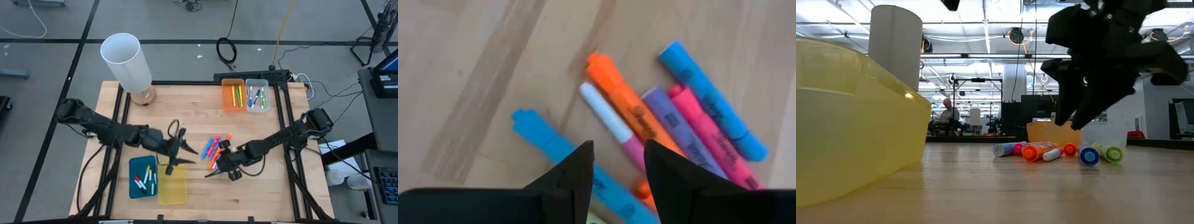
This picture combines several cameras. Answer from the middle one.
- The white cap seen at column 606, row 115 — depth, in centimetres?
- Roughly 13.5 cm.
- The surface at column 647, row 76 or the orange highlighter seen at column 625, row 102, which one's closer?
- The orange highlighter seen at column 625, row 102.
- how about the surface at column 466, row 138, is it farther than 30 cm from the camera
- No.
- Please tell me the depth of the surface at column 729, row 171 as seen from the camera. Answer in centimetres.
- Roughly 15.1 cm.
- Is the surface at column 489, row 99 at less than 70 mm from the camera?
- No.
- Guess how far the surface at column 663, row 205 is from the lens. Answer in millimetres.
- Roughly 81 mm.
